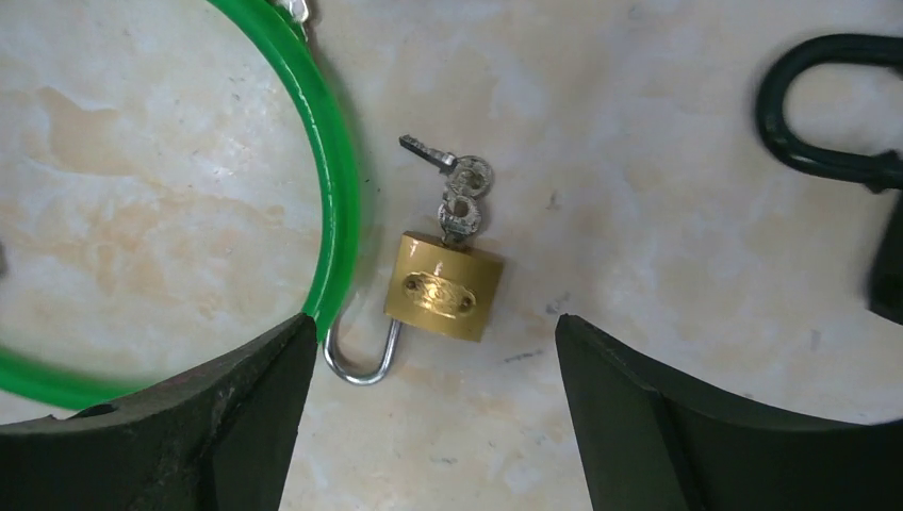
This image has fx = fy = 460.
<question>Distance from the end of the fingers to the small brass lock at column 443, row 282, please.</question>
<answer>approximately 1.7 centimetres</answer>
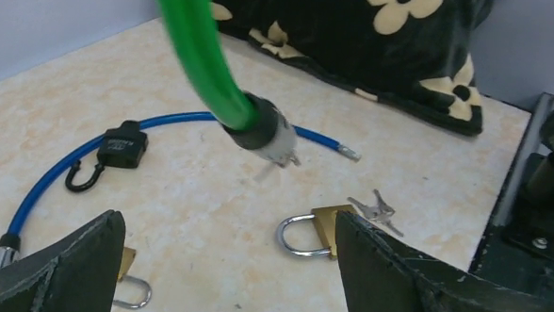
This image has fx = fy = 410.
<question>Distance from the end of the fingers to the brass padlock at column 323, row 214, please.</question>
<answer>approximately 33.7 centimetres</answer>
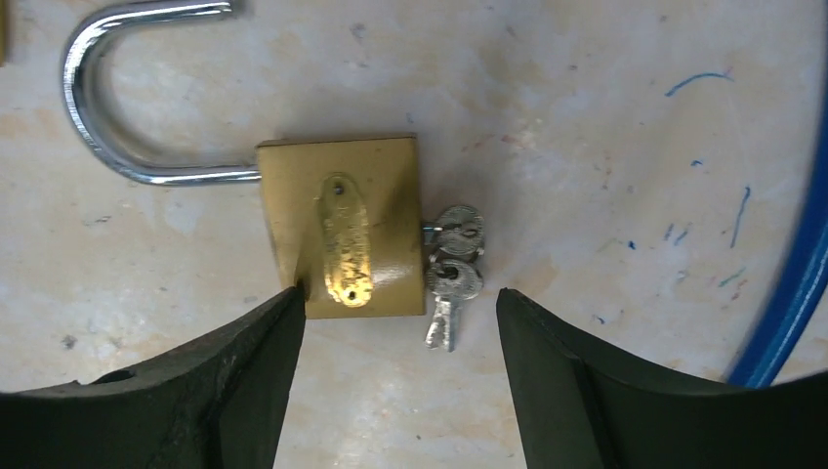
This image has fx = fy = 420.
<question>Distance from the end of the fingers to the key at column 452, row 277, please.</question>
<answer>approximately 2.1 centimetres</answer>
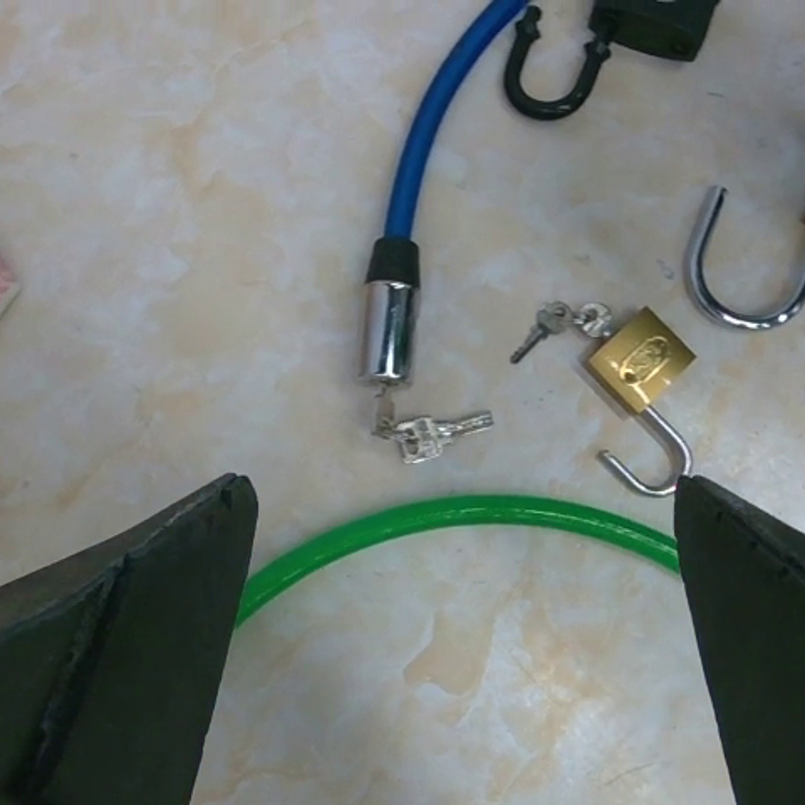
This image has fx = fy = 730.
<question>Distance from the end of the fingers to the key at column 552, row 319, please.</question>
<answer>approximately 17.8 centimetres</answer>
